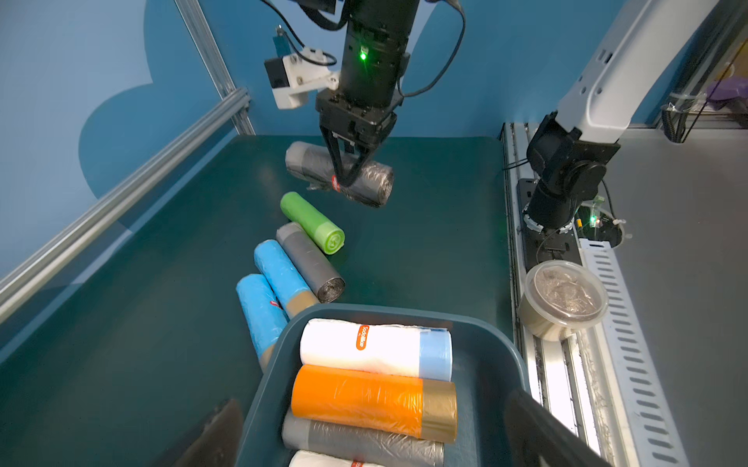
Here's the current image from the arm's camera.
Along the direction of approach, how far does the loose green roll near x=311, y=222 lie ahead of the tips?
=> Around 13.5 inches forward.
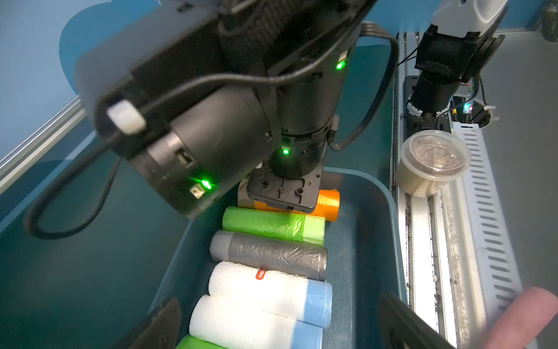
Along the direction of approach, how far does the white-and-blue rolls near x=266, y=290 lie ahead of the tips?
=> Around 3.4 inches forward.
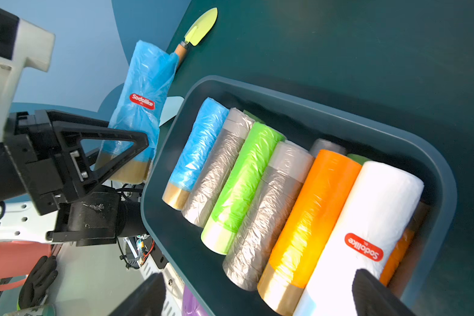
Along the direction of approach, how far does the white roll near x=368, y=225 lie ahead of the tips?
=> Around 2.5 inches forward.
